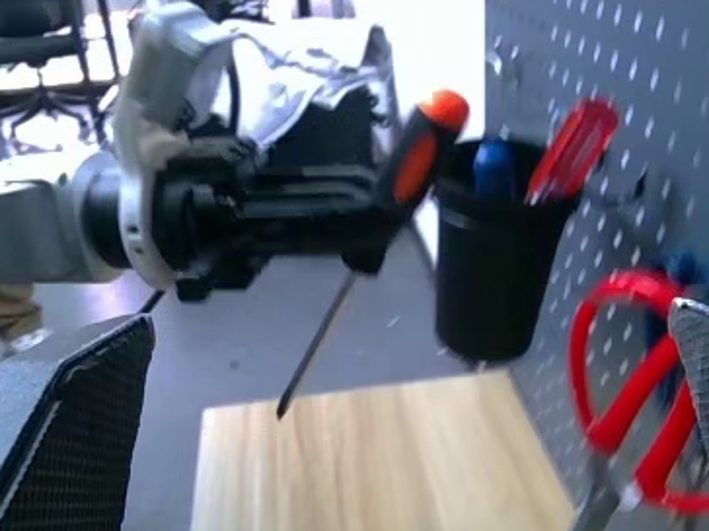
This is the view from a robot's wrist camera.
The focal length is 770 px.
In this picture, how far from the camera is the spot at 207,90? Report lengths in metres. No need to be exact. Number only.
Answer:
0.34
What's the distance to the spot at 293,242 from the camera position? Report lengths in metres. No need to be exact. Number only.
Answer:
0.34
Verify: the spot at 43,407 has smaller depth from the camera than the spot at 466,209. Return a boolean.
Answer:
True
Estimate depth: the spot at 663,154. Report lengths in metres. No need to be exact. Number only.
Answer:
0.35
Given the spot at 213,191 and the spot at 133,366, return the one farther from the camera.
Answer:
spot at 213,191
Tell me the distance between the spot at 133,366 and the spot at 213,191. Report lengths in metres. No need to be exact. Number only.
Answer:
0.25
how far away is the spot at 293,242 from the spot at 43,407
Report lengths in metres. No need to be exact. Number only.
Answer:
0.27
